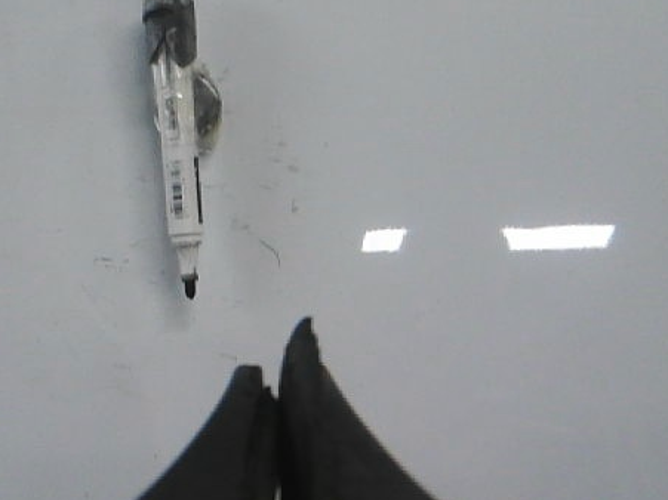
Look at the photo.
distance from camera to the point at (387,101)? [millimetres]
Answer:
322 millimetres
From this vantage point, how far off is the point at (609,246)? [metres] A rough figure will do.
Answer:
0.32 metres
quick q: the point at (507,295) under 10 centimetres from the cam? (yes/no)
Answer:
No
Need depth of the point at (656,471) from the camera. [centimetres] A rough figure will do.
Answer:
32 centimetres
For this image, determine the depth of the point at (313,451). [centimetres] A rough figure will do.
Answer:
9 centimetres
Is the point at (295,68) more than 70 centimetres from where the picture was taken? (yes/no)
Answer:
No
